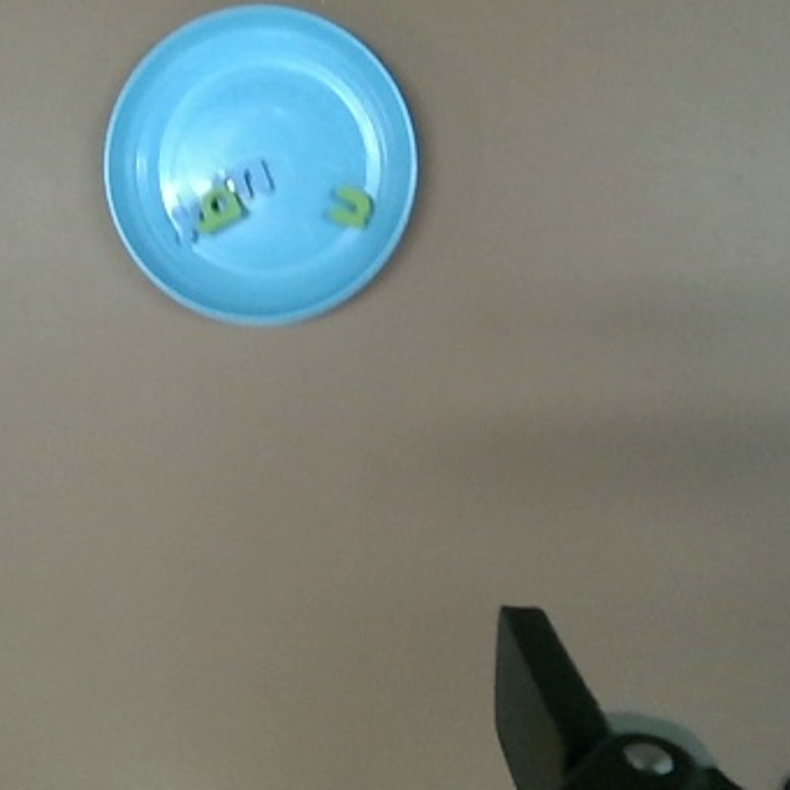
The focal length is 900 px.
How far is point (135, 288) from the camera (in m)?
0.610
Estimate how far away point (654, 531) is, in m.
0.592
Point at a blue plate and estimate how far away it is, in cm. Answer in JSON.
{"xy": [283, 66], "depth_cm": 58.0}
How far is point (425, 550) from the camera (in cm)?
60.6
